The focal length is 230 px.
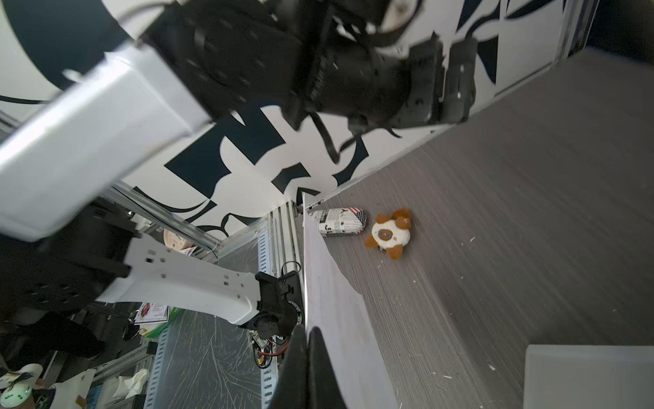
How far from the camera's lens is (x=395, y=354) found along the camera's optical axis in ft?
1.217

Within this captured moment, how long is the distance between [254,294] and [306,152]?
0.350 m

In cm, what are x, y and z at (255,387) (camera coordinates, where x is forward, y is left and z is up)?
(45.6, 11.8, -33.7)

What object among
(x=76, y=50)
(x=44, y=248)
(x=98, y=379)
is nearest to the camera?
(x=44, y=248)

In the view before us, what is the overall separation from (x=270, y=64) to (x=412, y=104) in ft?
0.467

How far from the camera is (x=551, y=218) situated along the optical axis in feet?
1.174

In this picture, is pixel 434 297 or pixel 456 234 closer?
pixel 434 297

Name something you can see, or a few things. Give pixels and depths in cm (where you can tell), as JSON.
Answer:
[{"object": "sheet", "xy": [333, 311]}, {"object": "newspaper-print pouch", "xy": [340, 221], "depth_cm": 51.9}]

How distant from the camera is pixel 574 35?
472mm

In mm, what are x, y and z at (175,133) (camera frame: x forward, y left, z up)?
(163, 99, 49)

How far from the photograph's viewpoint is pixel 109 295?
0.792ft

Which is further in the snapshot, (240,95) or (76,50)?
(76,50)

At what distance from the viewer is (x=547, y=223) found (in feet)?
1.173

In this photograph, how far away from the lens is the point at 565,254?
0.328 m

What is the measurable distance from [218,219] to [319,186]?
1.041 ft

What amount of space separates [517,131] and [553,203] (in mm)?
165

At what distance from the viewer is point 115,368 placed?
26.65 inches

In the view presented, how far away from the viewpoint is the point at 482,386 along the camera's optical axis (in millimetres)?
304
